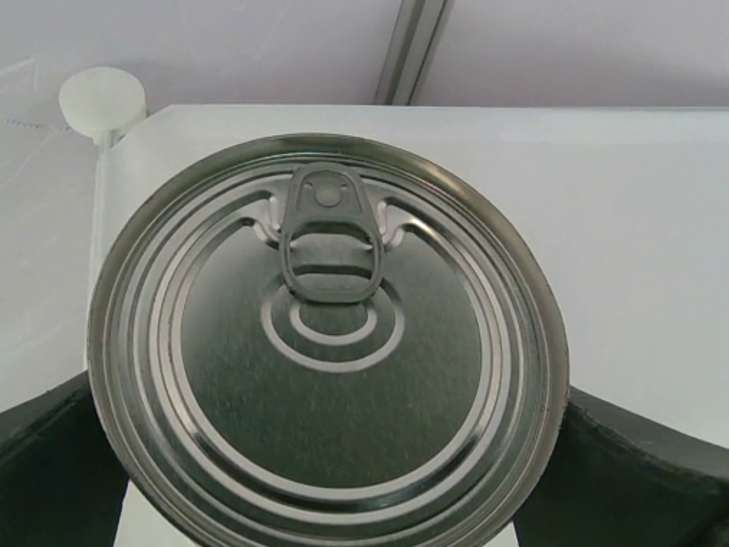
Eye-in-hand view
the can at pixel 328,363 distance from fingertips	2.4 inches
